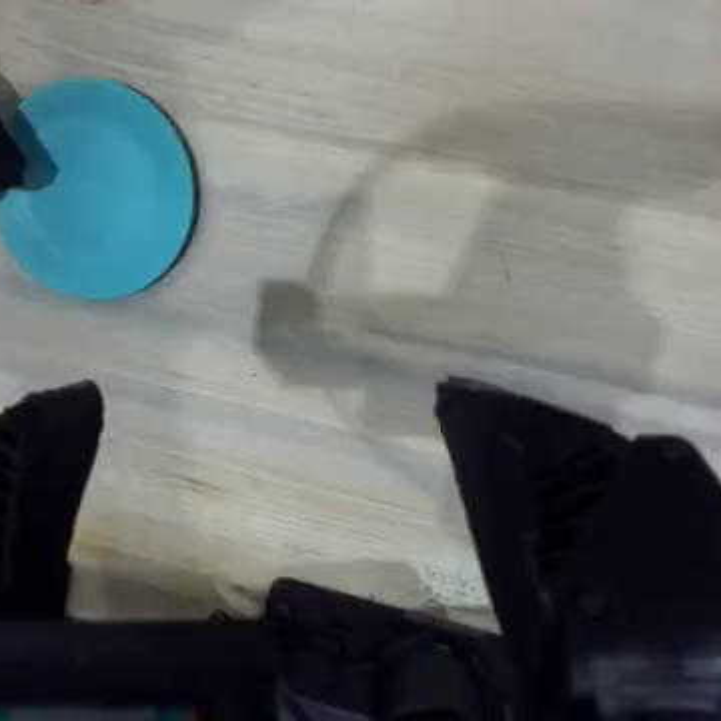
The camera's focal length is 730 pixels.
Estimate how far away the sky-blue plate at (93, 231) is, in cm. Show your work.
Real span ≈ 11.5 cm
Edge pixels: (74, 297), (122, 84)
Span in the image = √((122 − 74)² + (297 − 84)²) = 218 px
Distance from the camera = focal length × real span / span in the image = 730 × 11.5 / 218 = 38.5 cm
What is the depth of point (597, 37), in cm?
33.3
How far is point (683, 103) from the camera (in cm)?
33.2
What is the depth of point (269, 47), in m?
0.361
